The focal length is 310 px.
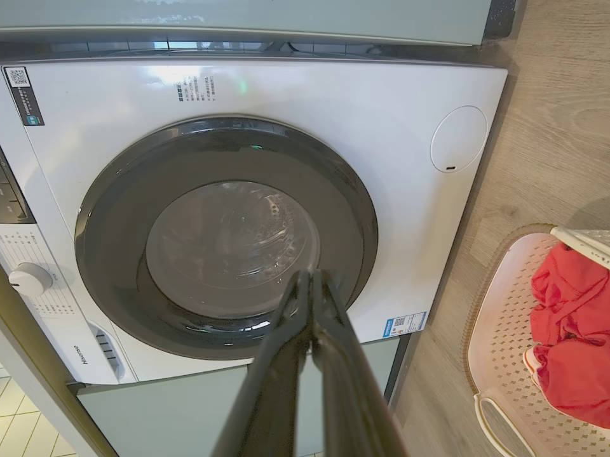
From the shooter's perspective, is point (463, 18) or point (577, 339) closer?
point (577, 339)

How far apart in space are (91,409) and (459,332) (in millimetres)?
857

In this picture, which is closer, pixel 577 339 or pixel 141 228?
pixel 577 339

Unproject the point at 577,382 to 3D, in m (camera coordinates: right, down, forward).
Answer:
(0.346, 0.196, 0.380)

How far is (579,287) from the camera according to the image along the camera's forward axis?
1.183 feet

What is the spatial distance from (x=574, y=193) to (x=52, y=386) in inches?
40.50

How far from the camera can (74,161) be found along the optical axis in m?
0.43

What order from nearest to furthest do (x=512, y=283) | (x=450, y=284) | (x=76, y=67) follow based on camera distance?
(x=76, y=67) → (x=512, y=283) → (x=450, y=284)

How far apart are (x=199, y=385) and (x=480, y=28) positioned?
2.886 ft

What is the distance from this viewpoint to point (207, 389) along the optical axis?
735 millimetres

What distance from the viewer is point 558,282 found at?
14.82 inches

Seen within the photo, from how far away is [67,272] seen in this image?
1.716 ft

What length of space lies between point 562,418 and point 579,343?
0.400 feet

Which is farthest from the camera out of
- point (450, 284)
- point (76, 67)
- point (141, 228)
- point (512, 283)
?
point (450, 284)

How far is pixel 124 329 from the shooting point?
0.56m

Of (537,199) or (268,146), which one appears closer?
(268,146)

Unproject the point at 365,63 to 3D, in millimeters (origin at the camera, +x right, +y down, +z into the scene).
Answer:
(85, -235, 441)

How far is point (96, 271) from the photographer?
0.49 metres

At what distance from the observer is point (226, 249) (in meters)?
0.57

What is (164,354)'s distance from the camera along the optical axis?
644 mm

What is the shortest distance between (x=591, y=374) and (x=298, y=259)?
450 mm

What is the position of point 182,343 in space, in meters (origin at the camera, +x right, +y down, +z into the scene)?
(-0.234, 0.219, 0.598)

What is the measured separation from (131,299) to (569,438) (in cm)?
68.1
